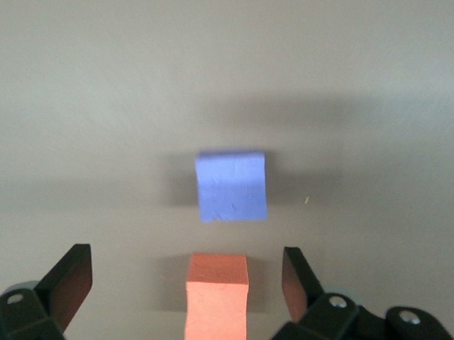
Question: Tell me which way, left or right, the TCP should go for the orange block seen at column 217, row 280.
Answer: right

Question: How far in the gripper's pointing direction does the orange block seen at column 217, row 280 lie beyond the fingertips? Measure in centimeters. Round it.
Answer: 14

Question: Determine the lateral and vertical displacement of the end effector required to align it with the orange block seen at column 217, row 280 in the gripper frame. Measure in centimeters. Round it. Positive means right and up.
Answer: [2, -8]

